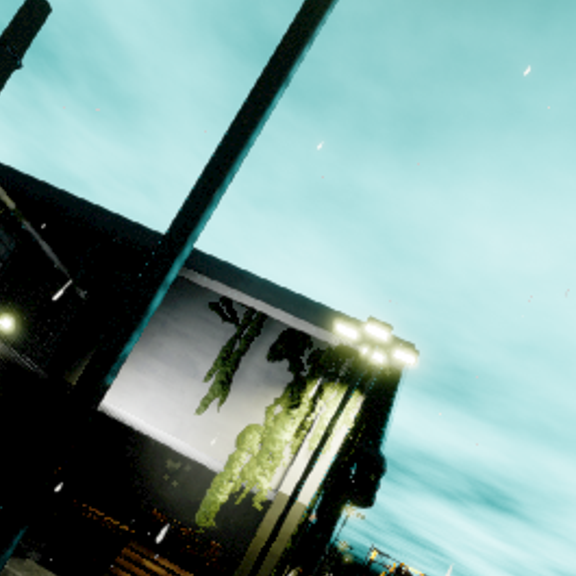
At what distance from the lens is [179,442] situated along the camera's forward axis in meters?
22.1

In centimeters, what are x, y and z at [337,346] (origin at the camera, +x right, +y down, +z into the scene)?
(144, 198, 2183)

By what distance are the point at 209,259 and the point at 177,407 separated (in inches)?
193

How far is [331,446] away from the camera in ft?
67.4

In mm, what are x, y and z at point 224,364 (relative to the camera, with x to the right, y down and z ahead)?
(-2132, 2586, 22393)

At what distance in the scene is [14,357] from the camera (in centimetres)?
2013

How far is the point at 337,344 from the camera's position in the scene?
875 inches

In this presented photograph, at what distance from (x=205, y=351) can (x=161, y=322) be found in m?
1.84

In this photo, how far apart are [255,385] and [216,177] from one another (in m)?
17.0

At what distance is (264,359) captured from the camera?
22.4m

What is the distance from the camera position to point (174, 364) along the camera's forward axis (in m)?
22.6

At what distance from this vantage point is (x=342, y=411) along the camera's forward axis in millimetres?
19038

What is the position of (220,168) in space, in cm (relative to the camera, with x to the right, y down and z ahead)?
(-55, -86, 562)

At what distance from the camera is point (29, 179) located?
2484 cm

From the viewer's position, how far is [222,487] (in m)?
20.5
